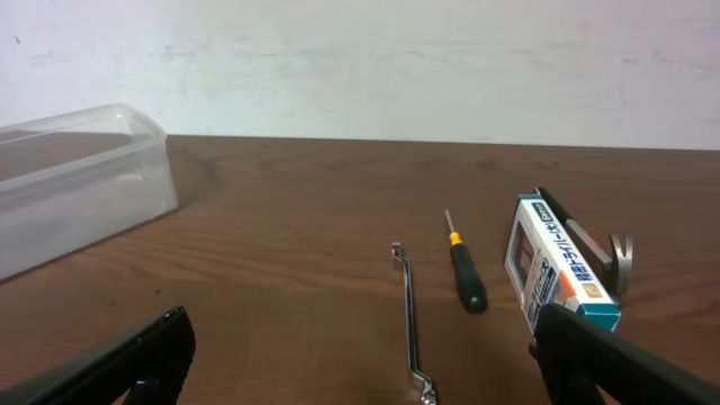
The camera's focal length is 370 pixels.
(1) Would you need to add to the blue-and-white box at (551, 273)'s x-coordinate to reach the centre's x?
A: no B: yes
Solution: A
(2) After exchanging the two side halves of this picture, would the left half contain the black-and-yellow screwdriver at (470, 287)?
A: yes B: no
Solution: A
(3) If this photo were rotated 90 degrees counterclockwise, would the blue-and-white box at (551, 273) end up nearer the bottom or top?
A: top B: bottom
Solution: A
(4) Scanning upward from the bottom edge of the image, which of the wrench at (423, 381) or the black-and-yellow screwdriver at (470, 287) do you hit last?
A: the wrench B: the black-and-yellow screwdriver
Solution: B
